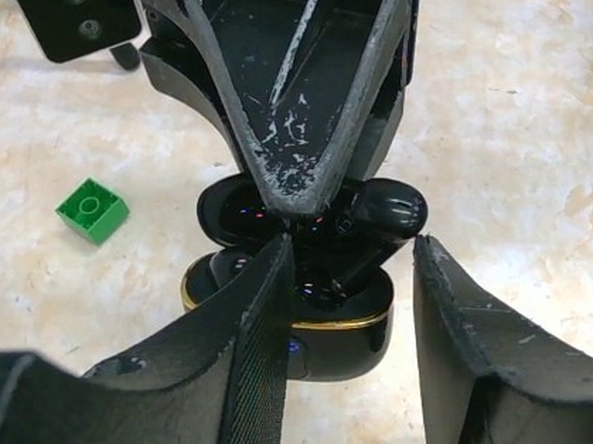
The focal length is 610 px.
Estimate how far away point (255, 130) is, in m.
0.159
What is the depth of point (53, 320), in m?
0.386
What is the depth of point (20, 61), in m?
0.516
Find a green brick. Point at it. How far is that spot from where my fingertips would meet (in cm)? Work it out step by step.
Where the fingertips would meet: pixel (353, 252), depth ≈ 14.9 cm
Green brick: pixel (91, 211), depth ≈ 41.8 cm
Forward = object depth - fingertip depth = 41.8 - 14.9 = 26.9 cm
Right of the fingertips ≈ -18.0 cm
Down from the fingertips ≈ 0.7 cm
Straight-line distance = sqrt(forward^2 + right^2 + down^2) = sqrt(26.9^2 + (-18.0)^2 + 0.7^2) = 32.4 cm
